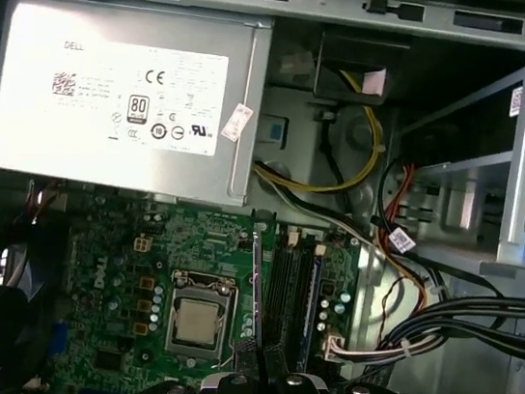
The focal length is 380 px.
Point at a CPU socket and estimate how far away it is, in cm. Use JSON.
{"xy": [204, 296], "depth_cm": 29.8}
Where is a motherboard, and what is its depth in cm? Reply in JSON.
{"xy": [154, 308], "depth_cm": 29.8}
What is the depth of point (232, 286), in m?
0.30
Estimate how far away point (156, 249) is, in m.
0.31
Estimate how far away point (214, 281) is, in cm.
30.0
